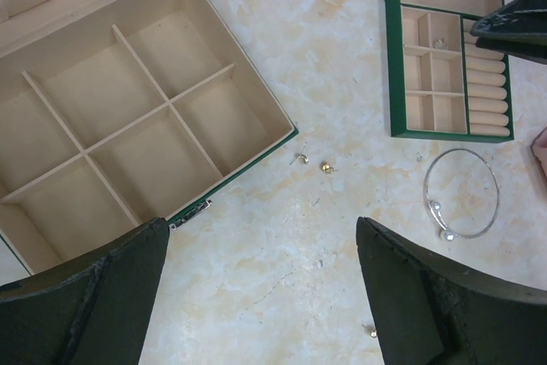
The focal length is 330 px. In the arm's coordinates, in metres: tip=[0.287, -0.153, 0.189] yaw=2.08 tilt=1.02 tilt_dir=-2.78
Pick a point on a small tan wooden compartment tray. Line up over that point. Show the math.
Small tan wooden compartment tray: at (99, 127)
Where the gripper would land: (218, 226)
Error right in the image: about -0.109 m
Error up in the image: about 0.087 m
Image right, in the arm's axes = (cos(yaw), sin(yaw)) = (cos(2.08), sin(2.08)) = (-0.487, 0.873)
Image up, in the arm's axes = (-sin(yaw), cos(yaw)) = (-0.873, -0.487)
Move = error right * image right + error up * image up = -0.109 * (-0.487, 0.873) + 0.087 * (-0.873, -0.487) = (-0.023, -0.138) m
Goal = tip + move = (0.287, -0.153) + (-0.023, -0.138) = (0.264, -0.291) m
Distance to move = sqrt((-0.023)^2 + (-0.138)^2) = 0.140 m
Lined up before the move (within 0.02 m)? 0.140 >= 0.02, so no
